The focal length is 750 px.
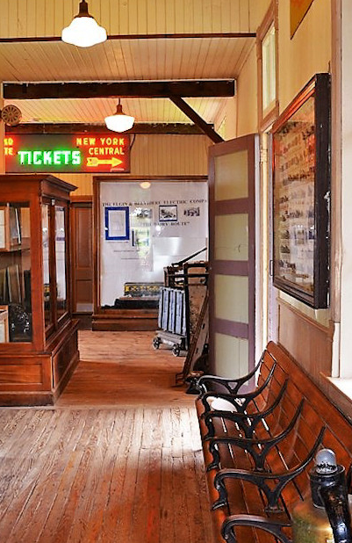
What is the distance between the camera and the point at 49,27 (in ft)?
22.3

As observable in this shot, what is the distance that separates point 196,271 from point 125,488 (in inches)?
338

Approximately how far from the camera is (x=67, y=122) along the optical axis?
12.5 m

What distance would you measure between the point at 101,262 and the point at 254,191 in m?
7.20

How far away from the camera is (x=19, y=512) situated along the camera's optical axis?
4.28m

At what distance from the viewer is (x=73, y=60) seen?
7.98 m

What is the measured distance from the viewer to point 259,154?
645 centimetres

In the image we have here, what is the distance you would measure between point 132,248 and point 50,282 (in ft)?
19.2

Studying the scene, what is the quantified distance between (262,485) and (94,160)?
6.89 m

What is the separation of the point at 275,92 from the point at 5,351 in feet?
11.3

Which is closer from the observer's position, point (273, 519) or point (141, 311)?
point (273, 519)

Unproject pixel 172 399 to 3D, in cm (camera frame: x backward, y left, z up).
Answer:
(-741, 4, -128)

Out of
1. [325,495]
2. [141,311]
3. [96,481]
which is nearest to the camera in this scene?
[325,495]

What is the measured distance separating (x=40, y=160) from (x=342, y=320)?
6.51 metres

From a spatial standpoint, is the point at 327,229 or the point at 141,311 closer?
the point at 327,229

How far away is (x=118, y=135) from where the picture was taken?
31.8ft

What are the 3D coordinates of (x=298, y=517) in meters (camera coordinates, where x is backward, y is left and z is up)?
(-1.84, -0.30, -0.61)

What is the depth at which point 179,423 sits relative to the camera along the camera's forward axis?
21.1ft

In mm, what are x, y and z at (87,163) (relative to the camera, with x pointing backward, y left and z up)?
(-9453, 1120, 1356)

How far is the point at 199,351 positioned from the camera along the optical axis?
321 inches

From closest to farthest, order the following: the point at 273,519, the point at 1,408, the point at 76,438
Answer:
the point at 273,519 → the point at 76,438 → the point at 1,408

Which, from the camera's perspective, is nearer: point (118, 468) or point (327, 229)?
point (327, 229)

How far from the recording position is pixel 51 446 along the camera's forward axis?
5688mm
